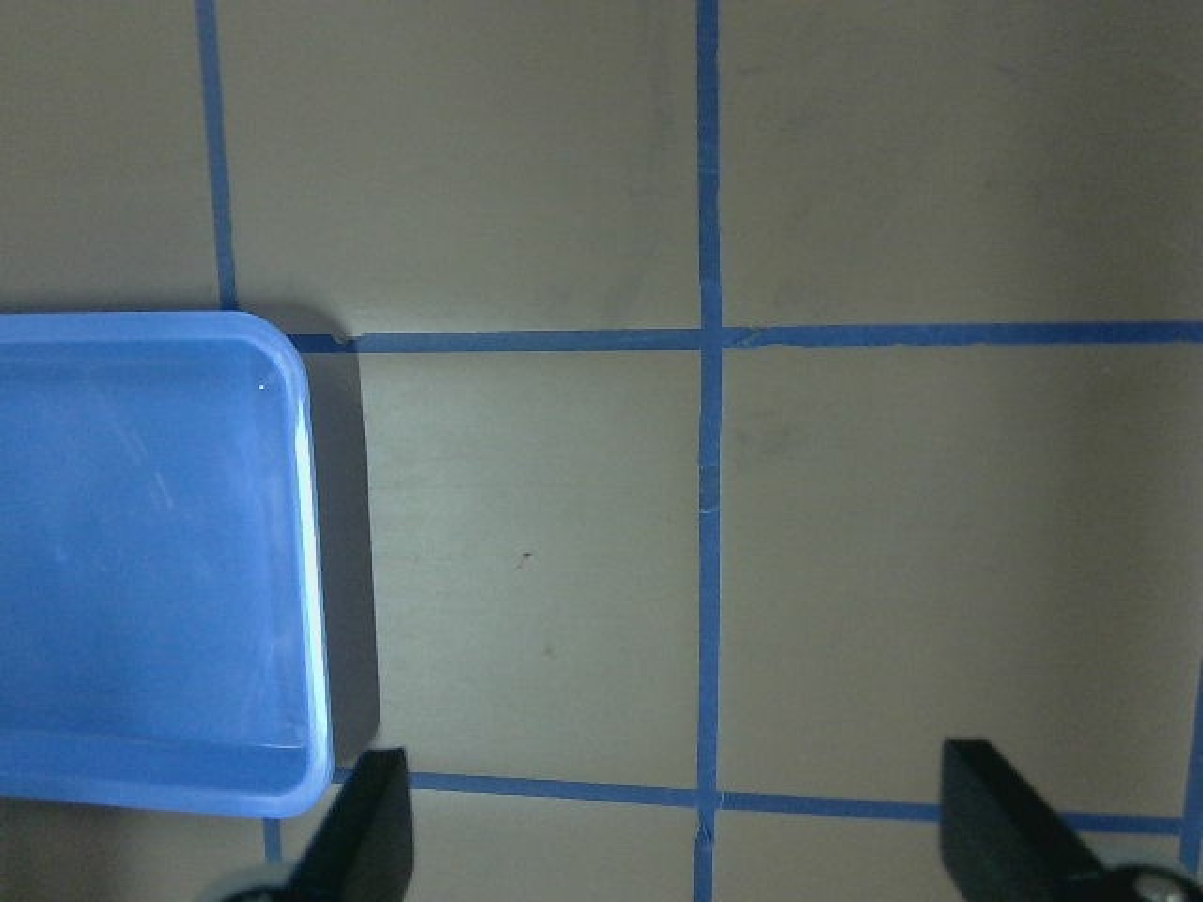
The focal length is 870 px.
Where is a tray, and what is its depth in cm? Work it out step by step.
Location: (149, 566)
Endpoints: (167, 312), (167, 810)
Apparent span = 810 − 312 = 498 px
True span ≈ 26.4 cm
Depth = focal length × true span ÷ apparent span = 870 × 26.4 ÷ 498 = 46.1 cm
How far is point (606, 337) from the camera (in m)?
0.425
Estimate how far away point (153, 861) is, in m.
0.510
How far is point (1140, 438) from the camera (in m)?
0.402
